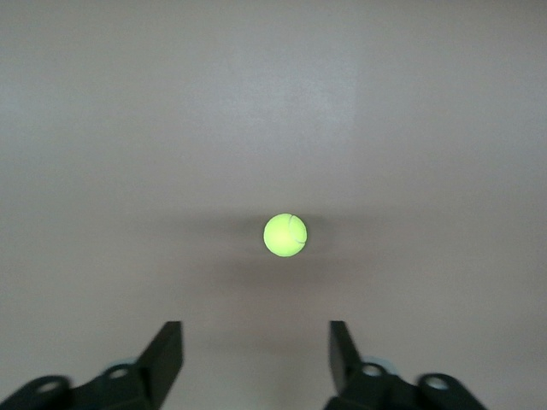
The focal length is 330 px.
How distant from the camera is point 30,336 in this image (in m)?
0.582

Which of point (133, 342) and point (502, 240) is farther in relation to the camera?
point (133, 342)

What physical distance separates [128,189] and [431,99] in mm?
490

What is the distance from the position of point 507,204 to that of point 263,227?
15.43 inches

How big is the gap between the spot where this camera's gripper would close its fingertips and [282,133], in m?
0.387

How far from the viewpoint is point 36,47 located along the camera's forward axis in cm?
49.1

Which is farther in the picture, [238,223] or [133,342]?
[133,342]

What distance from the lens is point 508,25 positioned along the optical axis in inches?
18.62

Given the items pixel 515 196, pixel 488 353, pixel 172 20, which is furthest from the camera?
pixel 488 353

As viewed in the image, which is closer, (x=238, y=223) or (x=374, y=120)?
(x=374, y=120)

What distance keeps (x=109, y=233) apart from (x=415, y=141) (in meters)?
0.512

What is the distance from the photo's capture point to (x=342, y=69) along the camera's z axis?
0.488m

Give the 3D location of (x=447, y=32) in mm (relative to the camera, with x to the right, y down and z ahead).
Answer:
(248, -255, 476)

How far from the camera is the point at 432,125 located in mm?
502

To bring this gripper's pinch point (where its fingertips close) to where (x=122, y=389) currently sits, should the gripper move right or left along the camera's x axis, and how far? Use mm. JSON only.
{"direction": "left", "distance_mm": 37}

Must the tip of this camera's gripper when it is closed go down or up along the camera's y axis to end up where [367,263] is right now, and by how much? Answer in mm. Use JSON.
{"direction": "down", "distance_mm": 29}

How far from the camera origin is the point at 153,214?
53.9 cm

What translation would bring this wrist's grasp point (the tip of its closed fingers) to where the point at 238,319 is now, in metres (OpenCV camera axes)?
(-0.056, 0.129, 0.407)

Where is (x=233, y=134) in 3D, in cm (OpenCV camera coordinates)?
(-6.5, -11.4, 51.0)

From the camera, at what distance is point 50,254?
1.819ft

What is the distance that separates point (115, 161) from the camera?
0.521 meters

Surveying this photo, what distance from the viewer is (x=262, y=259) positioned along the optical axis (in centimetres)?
55.0

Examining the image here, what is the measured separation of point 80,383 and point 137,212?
0.342m

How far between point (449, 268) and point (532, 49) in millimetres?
349

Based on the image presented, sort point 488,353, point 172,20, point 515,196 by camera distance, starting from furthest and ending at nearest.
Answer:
point 488,353 → point 515,196 → point 172,20

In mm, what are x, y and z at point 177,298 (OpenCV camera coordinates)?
(-169, 154, 566)

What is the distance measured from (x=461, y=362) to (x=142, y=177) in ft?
2.069
